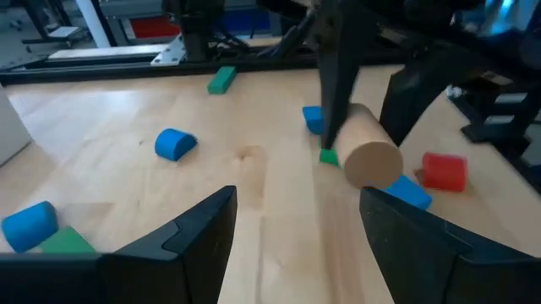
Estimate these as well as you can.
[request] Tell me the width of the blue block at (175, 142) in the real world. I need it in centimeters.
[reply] 3.7
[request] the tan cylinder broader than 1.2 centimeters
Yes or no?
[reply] yes
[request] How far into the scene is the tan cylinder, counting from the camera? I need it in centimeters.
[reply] 13.2
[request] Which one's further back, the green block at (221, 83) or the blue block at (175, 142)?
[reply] green block
